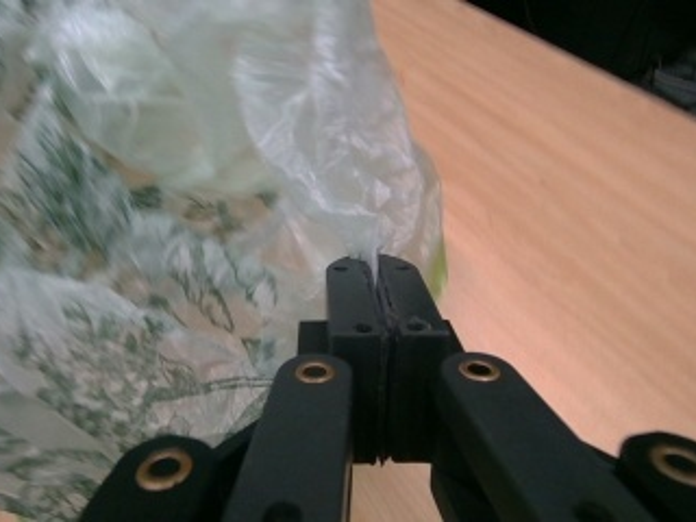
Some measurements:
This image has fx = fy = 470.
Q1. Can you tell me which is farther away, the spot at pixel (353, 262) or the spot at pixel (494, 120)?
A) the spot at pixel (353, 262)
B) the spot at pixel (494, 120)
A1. B)

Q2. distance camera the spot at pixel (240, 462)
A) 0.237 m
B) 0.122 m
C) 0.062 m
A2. C)

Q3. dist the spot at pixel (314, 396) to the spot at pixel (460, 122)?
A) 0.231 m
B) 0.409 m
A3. B)

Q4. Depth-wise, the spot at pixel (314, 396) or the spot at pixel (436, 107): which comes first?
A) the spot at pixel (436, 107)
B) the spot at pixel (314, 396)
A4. B)

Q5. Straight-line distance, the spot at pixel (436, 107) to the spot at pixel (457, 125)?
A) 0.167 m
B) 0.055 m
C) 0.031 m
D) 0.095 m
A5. C)

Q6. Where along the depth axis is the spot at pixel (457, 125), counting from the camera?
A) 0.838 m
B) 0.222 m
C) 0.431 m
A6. C)

